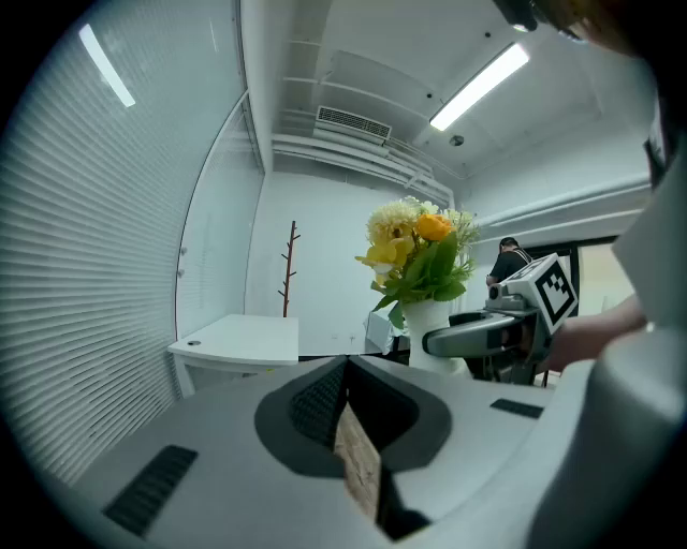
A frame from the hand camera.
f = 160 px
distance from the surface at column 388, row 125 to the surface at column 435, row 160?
about 1.09 m
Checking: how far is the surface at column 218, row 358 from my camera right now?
about 0.55 m
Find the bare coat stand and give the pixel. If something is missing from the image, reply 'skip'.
column 288, row 270
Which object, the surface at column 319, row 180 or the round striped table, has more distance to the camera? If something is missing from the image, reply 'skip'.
skip
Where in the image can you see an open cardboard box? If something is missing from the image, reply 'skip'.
skip
